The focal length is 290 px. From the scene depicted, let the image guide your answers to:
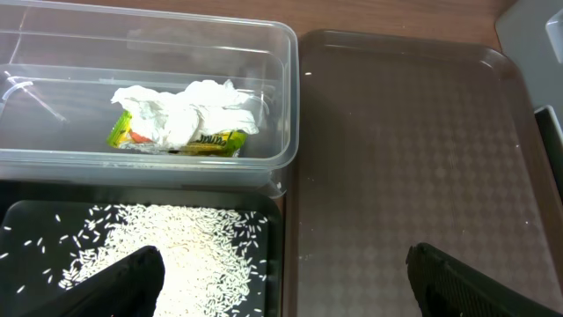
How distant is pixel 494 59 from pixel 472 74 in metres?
0.04

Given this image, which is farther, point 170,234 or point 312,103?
point 312,103

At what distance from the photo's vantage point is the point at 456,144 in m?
0.34

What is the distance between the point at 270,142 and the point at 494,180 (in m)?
0.26

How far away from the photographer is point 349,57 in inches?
14.46

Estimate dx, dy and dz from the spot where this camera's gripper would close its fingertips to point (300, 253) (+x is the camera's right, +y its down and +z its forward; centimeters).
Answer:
(1.7, 5.8, 18.1)

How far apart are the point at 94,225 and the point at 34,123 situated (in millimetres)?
133

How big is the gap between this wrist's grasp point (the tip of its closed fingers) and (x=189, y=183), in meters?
0.19

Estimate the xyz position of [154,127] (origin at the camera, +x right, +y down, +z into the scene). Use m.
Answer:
(-0.115, -0.028, 0.254)

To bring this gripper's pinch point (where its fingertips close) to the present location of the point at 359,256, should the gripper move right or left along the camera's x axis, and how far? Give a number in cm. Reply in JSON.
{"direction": "right", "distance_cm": 7.6}

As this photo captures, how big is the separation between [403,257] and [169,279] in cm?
22.6

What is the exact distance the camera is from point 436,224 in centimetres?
30.2

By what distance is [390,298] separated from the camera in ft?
0.89

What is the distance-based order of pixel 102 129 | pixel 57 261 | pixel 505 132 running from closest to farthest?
1. pixel 57 261
2. pixel 102 129
3. pixel 505 132

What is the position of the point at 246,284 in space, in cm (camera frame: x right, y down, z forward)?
(-3.4, 11.6, 26.3)

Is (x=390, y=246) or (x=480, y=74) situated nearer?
(x=390, y=246)

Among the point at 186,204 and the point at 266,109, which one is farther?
the point at 266,109

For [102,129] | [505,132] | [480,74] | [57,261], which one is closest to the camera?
[57,261]

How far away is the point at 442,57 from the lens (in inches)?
15.04

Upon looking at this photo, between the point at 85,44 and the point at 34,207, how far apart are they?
16.3 cm

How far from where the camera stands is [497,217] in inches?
12.25

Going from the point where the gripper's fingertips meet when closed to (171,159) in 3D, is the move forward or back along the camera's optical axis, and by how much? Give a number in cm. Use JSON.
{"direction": "forward", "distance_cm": 12.3}

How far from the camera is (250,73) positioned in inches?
12.02

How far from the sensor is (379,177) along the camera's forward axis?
12.37 inches

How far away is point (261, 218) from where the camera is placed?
28.5cm

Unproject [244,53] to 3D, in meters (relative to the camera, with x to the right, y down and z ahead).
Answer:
(-0.039, -0.102, 0.277)

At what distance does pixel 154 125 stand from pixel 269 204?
0.13 metres
